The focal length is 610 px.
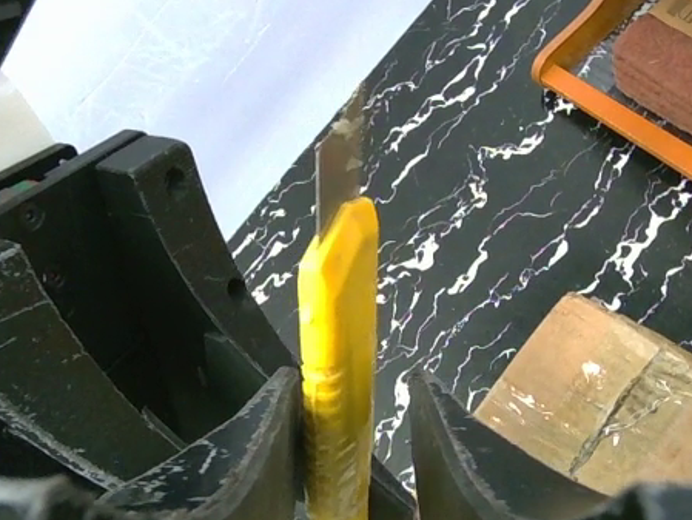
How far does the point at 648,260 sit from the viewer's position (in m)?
0.491

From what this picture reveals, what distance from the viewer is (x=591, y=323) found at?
0.901 feet

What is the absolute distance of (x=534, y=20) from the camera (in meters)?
0.664

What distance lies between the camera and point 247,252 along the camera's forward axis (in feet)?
2.382

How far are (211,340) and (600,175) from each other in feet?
1.591

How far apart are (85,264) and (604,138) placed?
0.527 meters

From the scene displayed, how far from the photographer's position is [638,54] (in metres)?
0.492

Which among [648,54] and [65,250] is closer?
[65,250]

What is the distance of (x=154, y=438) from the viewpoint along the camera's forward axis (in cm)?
12.7

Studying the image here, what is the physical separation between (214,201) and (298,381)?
25.87 inches

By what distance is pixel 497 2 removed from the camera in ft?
2.310

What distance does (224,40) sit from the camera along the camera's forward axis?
0.674 meters

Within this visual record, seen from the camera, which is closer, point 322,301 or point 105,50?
point 322,301

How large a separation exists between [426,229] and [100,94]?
1.160 feet

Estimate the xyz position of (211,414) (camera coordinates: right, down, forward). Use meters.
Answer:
(-0.038, 0.044, 0.169)

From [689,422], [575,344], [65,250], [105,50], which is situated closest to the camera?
[65,250]

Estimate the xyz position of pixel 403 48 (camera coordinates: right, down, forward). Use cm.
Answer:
(6.9, -25.3, 74.5)

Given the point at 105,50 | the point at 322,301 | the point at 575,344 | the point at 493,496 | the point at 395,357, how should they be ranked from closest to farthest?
the point at 493,496 → the point at 322,301 → the point at 575,344 → the point at 395,357 → the point at 105,50

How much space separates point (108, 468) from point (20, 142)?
0.074 metres

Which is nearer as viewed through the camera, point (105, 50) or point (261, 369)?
point (261, 369)

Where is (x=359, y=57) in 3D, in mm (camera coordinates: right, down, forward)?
(18, -253, 782)

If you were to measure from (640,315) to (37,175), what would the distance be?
1.502 feet

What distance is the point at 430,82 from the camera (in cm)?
69.9
